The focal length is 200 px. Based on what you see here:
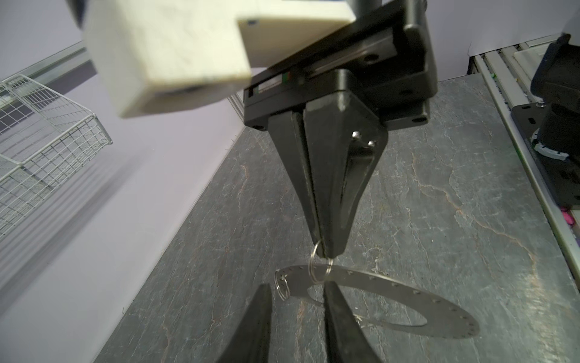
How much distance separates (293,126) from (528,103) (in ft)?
1.67

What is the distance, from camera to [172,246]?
1.717ft

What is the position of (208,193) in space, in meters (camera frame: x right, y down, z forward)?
(-0.255, 0.042, 0.608)

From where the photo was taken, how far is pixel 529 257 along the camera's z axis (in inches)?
9.41

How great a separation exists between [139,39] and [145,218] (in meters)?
0.61

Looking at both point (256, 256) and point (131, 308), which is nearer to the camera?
point (256, 256)

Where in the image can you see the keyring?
(310, 263)

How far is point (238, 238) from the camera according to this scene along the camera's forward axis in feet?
1.47

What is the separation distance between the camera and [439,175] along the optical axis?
34.8 cm

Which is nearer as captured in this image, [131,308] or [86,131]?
[86,131]

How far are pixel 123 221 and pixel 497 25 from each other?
96.5 cm

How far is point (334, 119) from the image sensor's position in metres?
0.09

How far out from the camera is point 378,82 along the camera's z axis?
96mm

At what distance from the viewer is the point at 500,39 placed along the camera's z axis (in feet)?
1.56

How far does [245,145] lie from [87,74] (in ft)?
1.31

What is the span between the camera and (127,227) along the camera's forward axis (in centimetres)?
49.2

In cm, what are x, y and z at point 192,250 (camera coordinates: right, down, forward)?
(-23.9, 15.9, 48.3)

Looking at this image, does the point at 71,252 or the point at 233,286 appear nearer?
the point at 233,286
